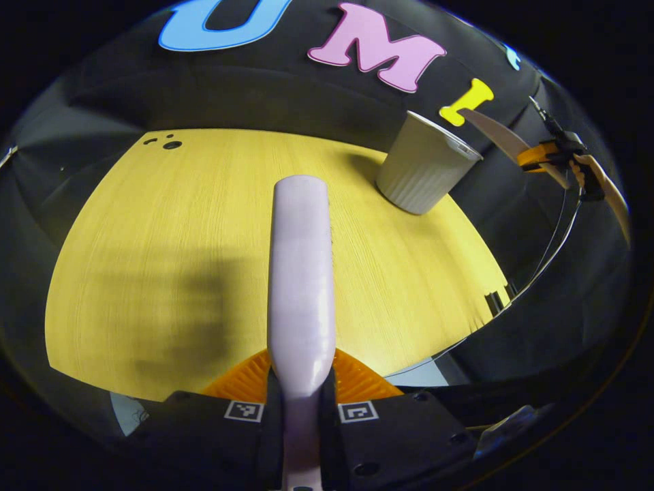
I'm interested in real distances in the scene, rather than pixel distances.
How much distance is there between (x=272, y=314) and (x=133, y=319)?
0.742 ft

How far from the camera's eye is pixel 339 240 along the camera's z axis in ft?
1.215

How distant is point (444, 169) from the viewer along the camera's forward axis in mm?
362

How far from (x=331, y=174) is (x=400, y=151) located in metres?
0.179

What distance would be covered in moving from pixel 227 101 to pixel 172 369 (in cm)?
66.1

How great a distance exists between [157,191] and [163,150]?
0.200m

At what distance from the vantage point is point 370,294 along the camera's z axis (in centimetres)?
32.0

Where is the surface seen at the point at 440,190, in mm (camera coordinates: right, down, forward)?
(250, -134, 416)

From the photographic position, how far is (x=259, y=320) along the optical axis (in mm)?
240

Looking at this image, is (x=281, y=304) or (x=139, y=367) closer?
(x=281, y=304)

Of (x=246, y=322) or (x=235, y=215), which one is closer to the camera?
(x=246, y=322)

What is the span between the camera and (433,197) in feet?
1.437

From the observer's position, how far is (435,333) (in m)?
0.311

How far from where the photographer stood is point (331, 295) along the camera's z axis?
0.379 ft

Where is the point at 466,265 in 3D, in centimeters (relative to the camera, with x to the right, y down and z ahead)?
(35.3, 5.4, 46.2)

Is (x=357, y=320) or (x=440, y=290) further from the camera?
(x=440, y=290)

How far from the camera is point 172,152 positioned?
1.272ft
